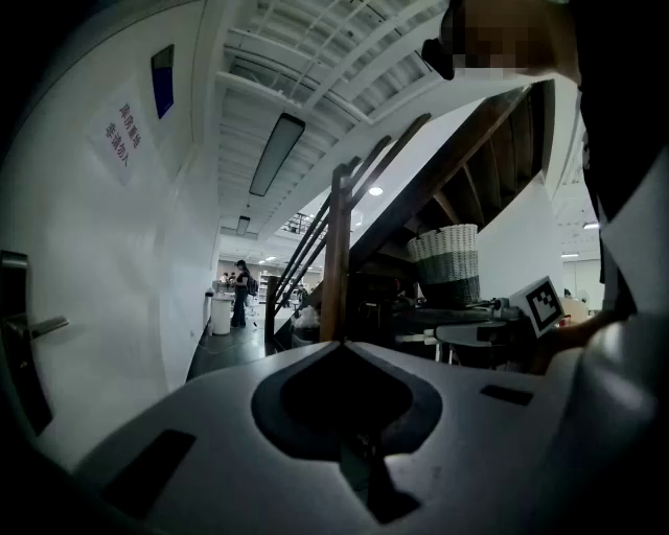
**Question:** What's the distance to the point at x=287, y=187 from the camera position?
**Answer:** 216 centimeters

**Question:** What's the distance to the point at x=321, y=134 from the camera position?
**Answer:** 126 centimeters

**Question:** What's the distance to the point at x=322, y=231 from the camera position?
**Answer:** 166 centimeters

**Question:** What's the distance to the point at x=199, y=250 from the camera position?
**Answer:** 170 centimeters

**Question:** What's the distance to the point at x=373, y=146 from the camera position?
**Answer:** 112 centimeters

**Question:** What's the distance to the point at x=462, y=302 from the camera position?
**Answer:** 68 centimeters

